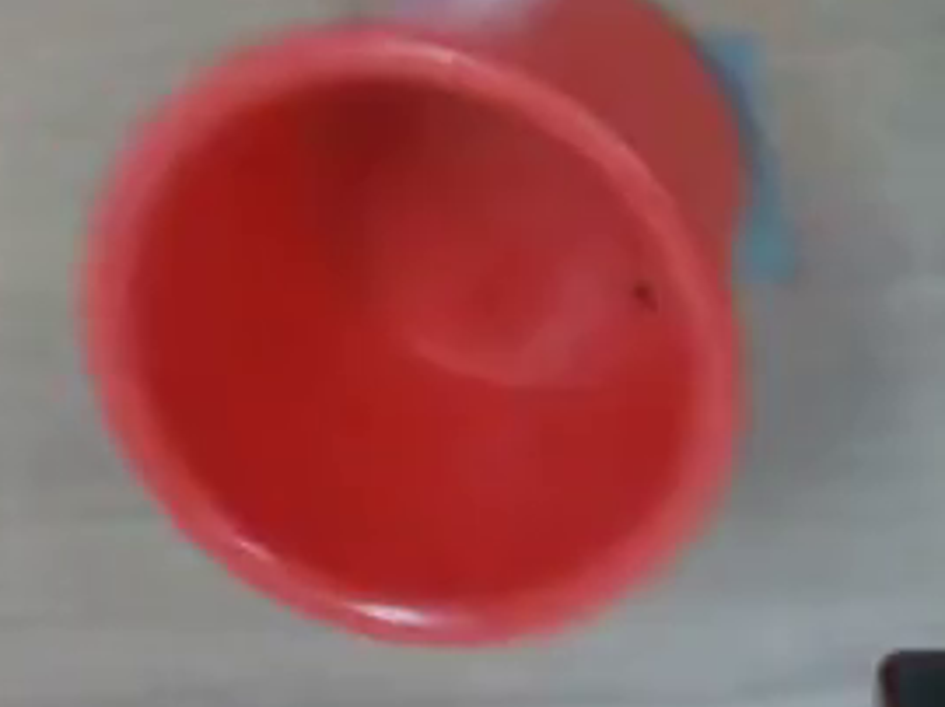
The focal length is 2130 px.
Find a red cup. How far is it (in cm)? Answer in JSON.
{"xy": [418, 327], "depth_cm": 37.5}
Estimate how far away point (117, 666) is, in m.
0.42
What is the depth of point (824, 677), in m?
0.40
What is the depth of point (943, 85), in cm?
35.6
